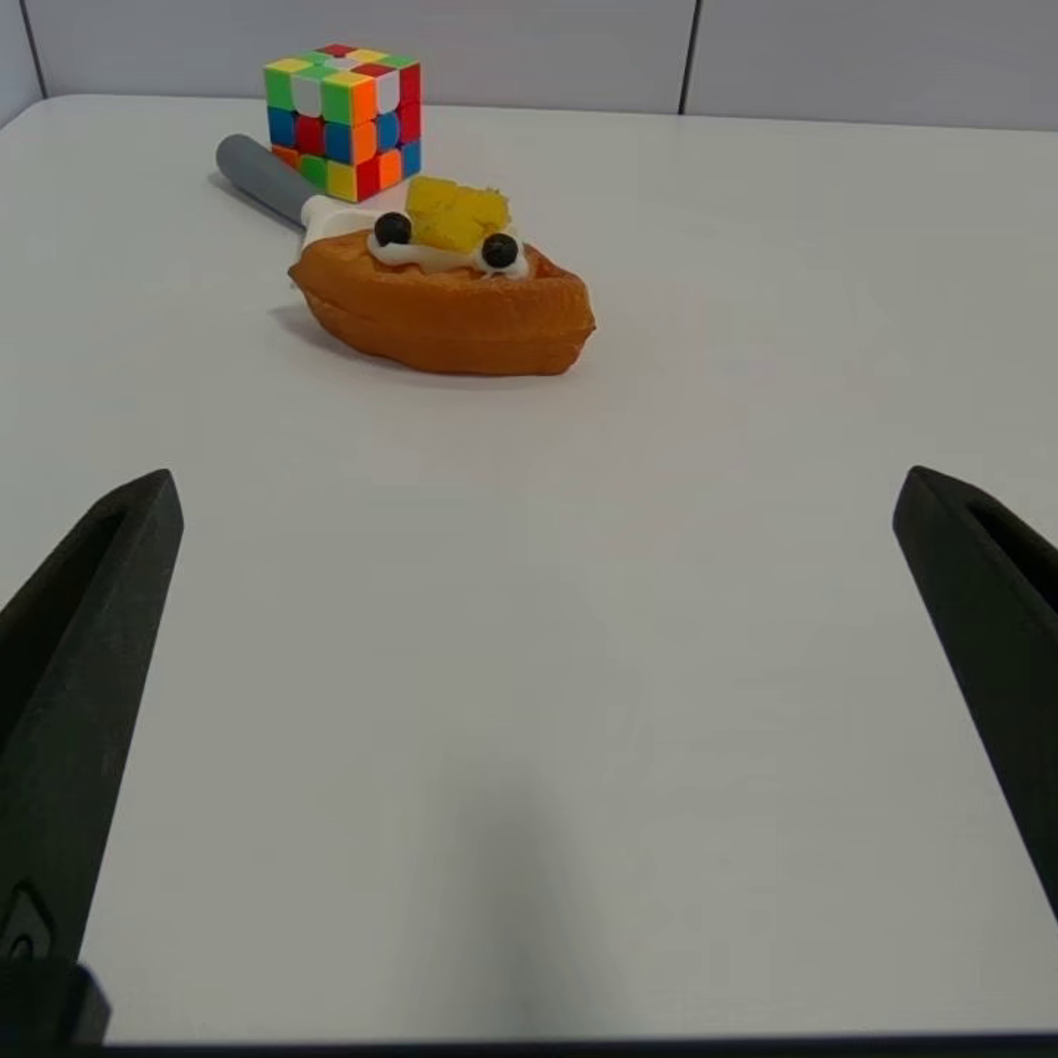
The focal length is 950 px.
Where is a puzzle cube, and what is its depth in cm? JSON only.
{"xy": [338, 90], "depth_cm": 43.7}
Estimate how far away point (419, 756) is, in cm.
22.4
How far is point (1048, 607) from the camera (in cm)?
9.3
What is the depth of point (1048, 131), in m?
0.587
